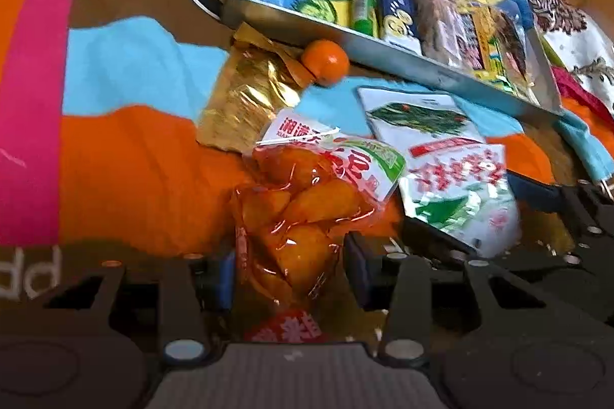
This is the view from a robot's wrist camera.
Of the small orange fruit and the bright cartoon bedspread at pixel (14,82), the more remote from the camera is the small orange fruit.
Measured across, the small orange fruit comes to 1.1 inches.
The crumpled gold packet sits 8.3 inches from the camera.
